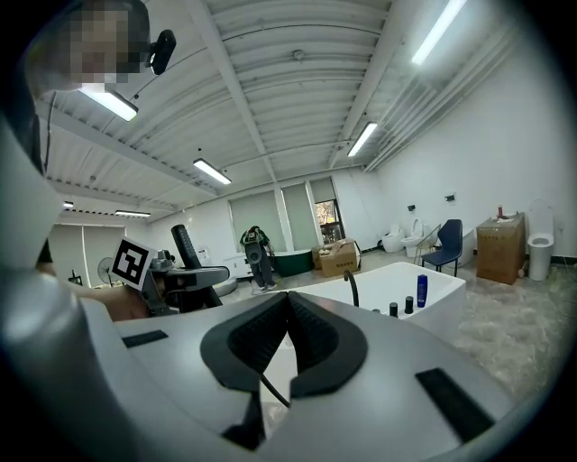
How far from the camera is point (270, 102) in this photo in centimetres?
145.3

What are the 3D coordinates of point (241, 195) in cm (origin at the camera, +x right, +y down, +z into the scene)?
(-154.6, -99.4, 408.3)

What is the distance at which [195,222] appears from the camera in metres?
4.059

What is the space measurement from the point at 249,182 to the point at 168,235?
370.0 centimetres

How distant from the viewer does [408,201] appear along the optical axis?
2.770 m

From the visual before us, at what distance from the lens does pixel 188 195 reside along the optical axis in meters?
3.543

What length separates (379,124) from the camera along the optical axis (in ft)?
6.790

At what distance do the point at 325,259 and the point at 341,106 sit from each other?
2.782 meters

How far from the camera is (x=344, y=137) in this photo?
235.8 cm

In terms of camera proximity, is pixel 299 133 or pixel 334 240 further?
pixel 334 240

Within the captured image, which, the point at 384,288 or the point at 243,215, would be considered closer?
the point at 384,288

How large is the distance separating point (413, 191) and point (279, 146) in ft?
10.675

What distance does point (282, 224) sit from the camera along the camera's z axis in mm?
4056

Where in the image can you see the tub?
(423, 292)

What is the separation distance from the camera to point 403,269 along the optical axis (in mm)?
1036

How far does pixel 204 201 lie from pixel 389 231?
6.031m

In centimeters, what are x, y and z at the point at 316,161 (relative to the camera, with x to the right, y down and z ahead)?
(75.2, -184.4, 361.3)

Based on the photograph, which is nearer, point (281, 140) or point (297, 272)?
point (281, 140)
